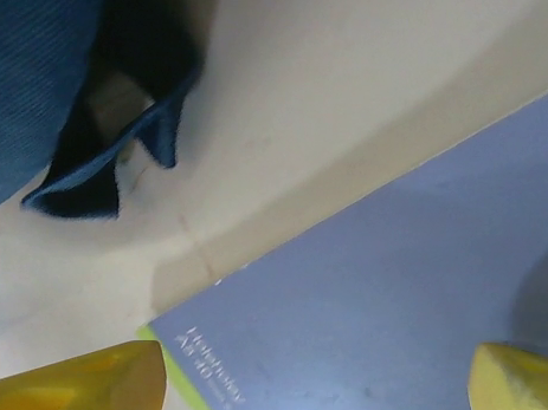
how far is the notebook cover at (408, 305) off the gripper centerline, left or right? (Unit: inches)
For the notebook cover at (408, 305): 0.8 in to the right.
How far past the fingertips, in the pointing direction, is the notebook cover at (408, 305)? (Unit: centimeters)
I'd say 1.2 cm.
